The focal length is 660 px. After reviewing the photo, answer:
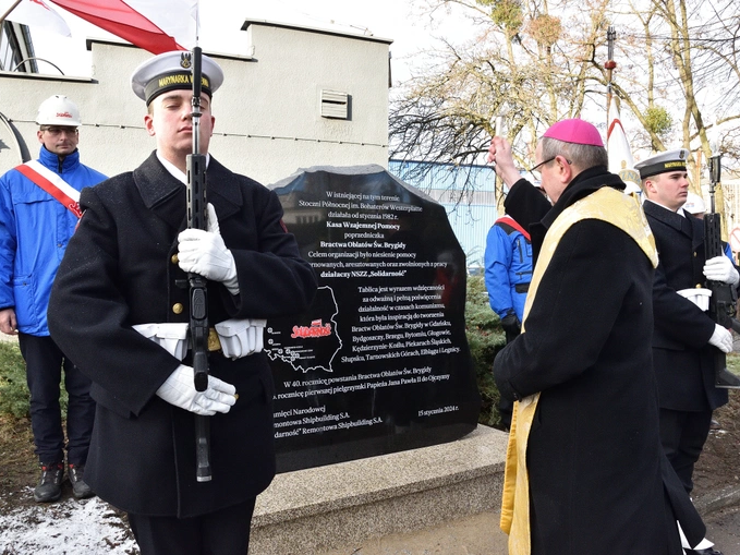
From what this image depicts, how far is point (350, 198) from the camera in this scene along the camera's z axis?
13.3 ft

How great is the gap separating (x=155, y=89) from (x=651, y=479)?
2.03 m

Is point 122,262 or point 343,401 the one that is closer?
point 122,262

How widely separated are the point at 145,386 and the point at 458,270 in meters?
2.94

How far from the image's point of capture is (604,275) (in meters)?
2.10

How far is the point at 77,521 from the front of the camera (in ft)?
11.5

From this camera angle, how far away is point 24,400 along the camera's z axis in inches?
208

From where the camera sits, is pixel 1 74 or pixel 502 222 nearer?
pixel 502 222

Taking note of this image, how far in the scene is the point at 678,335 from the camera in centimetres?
364

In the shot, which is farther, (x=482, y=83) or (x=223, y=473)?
(x=482, y=83)

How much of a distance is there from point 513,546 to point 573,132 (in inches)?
58.8

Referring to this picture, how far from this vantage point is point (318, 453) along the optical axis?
381cm

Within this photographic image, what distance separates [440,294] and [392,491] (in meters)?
1.32

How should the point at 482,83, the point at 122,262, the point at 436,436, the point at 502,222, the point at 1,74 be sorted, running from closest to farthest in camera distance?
the point at 122,262, the point at 436,436, the point at 502,222, the point at 1,74, the point at 482,83

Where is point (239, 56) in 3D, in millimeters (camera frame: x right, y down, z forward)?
(-1775, -3004, 9035)

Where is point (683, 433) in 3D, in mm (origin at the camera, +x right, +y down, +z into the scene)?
(1813, 900, 3826)

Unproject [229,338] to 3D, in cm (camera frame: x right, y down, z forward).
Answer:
(-41, 18, 192)

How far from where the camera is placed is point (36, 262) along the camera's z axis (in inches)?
146

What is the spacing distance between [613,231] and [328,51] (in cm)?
823

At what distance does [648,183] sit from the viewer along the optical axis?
3.97 metres

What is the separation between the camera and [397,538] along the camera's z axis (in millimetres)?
3628

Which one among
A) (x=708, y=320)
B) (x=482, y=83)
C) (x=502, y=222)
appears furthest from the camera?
(x=482, y=83)

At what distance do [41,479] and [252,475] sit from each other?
2.44 meters
